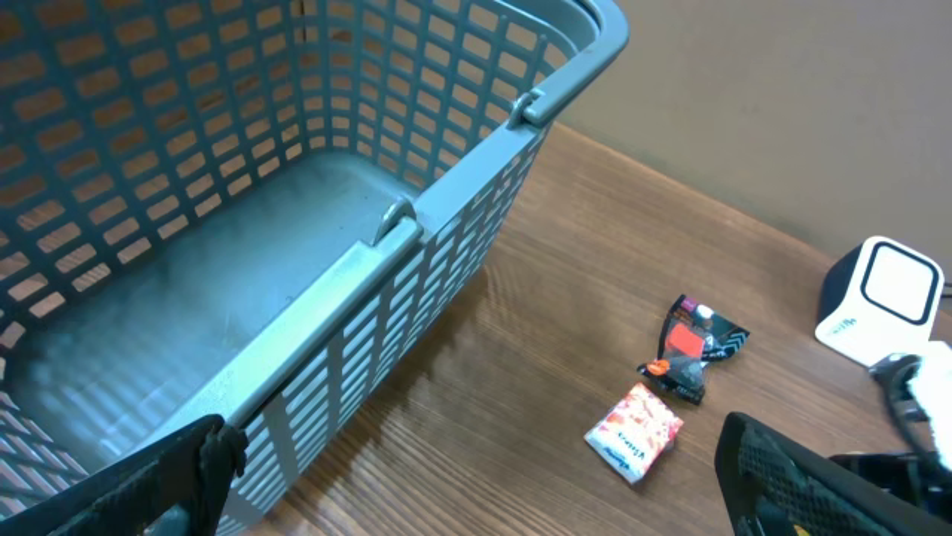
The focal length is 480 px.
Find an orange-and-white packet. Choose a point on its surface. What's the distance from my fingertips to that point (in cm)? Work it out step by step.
Where the fingertips would meet: at (471, 440), depth: about 9.5 cm
Orange-and-white packet: at (632, 434), depth: about 40.7 cm
Forward = object depth - fingertip depth = 40.7 - 9.5 = 31.2 cm
Right of the fingertips: about 13.3 cm
Down from the fingertips: about 10.5 cm
Straight-line distance = sqrt(forward^2 + right^2 + down^2) = sqrt(31.2^2 + 13.3^2 + 10.5^2) = 35.5 cm
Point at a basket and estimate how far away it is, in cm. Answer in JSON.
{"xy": [269, 151], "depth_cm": 48.8}
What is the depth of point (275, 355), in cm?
13.1
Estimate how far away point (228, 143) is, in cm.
44.4
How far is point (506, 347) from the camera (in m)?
0.47
